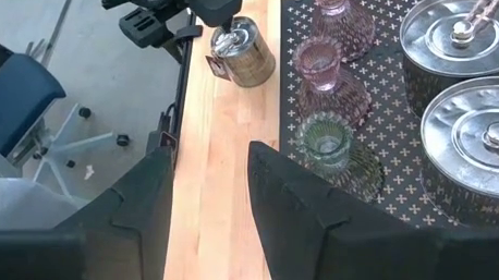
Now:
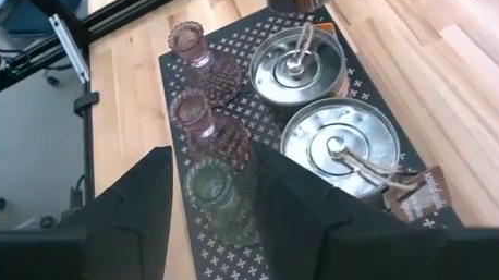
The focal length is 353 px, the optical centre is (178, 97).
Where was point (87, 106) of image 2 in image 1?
[189, 38]
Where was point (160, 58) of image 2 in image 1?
[283, 0]
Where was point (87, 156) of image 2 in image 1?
[181, 86]
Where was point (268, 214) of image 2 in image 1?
on the gripper
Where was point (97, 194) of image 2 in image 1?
[184, 124]
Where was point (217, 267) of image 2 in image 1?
hidden
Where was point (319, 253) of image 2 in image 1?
on the gripper
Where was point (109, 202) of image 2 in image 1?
on the gripper
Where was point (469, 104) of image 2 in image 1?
out of view
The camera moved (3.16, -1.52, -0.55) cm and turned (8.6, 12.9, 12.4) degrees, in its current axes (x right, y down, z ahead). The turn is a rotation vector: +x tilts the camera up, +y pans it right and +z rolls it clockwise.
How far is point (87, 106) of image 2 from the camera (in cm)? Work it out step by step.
In image 1: (189, 38)
Lens distortion: small
With the camera's turn undone = (189, 38) rotated by (-8.6, -12.9, -12.4) degrees = (102, 98)
Parallax in x = 102 − 87 = 15 px
Pixels from centre = 102 − 178 = -76 px
Depth = (focal length × move right − pixels from centre × move ahead) ÷ parallax = (353 × 3.16 − (-76) × (-0.55)) ÷ 15 = (1115.48 − 41.8) ÷ 15 = 1073.68 ÷ 15 = 71.6 cm
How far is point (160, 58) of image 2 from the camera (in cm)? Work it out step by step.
In image 1: (283, 0)
Lens distortion: small
With the camera's turn undone = (283, 0) rotated by (-8.6, -12.9, -12.4) degrees = (183, 47)
Parallax in x = 183 − 160 = 23 px
Pixels from centre = 183 − 178 = 5 px
Depth = (focal length × move right − pixels from centre × move ahead) ÷ parallax = (353 × 3.16 − 5 × (-0.55)) ÷ 23 = (1115.48 − (-2.75)) ÷ 23 = 1118.23 ÷ 23 = 48.6 cm
